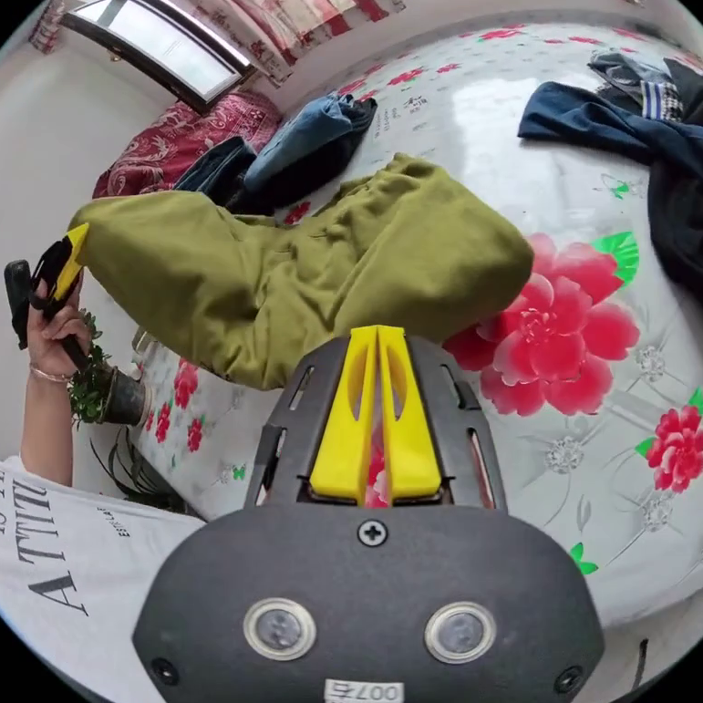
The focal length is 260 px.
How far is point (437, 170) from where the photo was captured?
289 millimetres

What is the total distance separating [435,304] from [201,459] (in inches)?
23.31

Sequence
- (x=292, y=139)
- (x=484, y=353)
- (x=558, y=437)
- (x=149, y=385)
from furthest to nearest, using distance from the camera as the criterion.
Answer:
(x=149, y=385) > (x=292, y=139) > (x=484, y=353) > (x=558, y=437)

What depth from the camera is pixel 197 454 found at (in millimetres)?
530

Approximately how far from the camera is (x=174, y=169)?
2.865 feet

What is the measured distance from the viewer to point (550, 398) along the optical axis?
19.7 cm

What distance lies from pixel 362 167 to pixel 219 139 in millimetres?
1182

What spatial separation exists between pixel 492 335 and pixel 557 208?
20.1 centimetres

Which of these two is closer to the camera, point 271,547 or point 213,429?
point 271,547

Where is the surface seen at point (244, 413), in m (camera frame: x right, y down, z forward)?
(-0.205, 0.120, 0.463)

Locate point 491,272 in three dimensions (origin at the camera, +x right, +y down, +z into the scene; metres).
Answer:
(0.111, -0.062, 0.180)

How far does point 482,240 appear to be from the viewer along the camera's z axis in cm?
18.1

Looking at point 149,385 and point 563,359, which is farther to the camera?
point 149,385

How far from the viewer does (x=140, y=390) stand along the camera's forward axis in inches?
34.31

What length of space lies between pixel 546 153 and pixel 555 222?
0.16 meters

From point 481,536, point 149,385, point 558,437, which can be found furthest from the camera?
point 149,385

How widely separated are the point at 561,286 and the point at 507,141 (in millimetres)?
312

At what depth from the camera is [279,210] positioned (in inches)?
26.52

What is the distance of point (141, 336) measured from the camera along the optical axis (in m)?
0.95

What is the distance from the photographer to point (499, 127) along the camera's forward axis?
31.9 centimetres

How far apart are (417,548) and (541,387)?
9.20 inches

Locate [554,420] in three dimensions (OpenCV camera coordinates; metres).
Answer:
(0.187, 0.068, 0.189)
